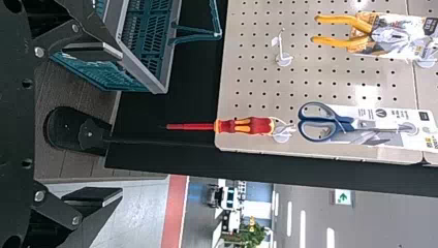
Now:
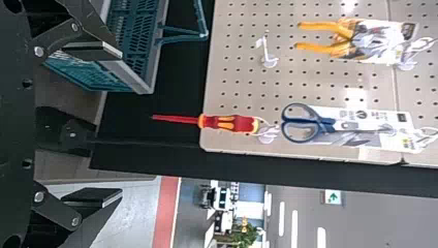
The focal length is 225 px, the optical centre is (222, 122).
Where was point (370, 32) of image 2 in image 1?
[390, 26]
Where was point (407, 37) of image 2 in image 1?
[430, 32]
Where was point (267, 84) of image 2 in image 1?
[281, 83]
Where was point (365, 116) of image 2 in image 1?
[384, 114]
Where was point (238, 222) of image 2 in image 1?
[245, 222]
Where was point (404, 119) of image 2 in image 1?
[426, 117]
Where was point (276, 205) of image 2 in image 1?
[284, 204]
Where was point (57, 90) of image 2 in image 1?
[75, 90]
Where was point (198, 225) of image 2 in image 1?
[206, 225]
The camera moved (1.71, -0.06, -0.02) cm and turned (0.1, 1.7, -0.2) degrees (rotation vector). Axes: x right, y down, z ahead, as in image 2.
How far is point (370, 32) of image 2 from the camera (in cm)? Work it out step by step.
Match in image 1: (390, 26)
Lens distortion: small
Corrected for the turn = (390, 26) rotated by (-0.1, -1.7, 0.2) degrees = (380, 29)
Disparity in x = 380 - 370 = 10 px
Pixels from centre = 380 - 222 = 158 px
Depth = (focal length * move right - pixels from centre * move ahead) / disparity = (225 * 1.71 - 158 * (-0.02)) / 10 = (384.75 - (-3.16)) / 10 = 387.91 / 10 = 38.8 cm
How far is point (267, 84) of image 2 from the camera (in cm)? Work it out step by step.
Match in image 1: (281, 83)
Lens distortion: small
Corrected for the turn = (281, 83) rotated by (-0.1, -1.7, 0.2) degrees = (274, 84)
Disparity in x = 274 - 267 = 7 px, too small to triangulate
Depth ≈ 48.9 cm
